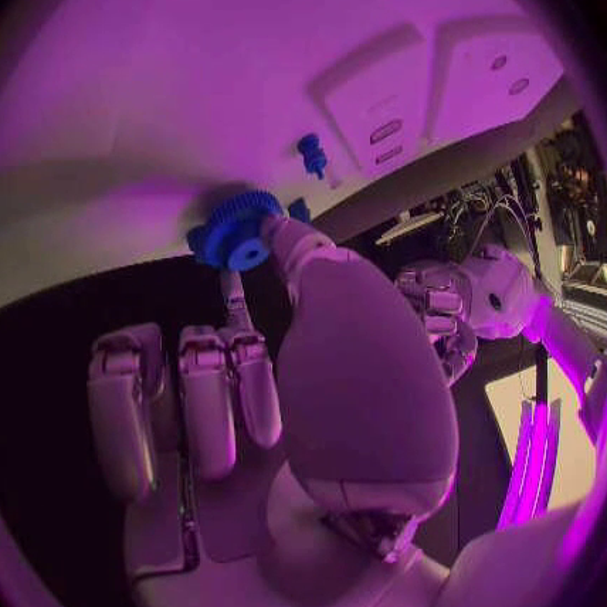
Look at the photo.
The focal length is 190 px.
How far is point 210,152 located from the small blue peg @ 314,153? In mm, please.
around 59mm
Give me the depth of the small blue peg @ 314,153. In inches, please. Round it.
around 4in
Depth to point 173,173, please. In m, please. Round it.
around 0.07m
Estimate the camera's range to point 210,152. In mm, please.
around 74mm
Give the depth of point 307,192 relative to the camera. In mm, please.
around 174mm
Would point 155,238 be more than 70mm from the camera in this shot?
yes
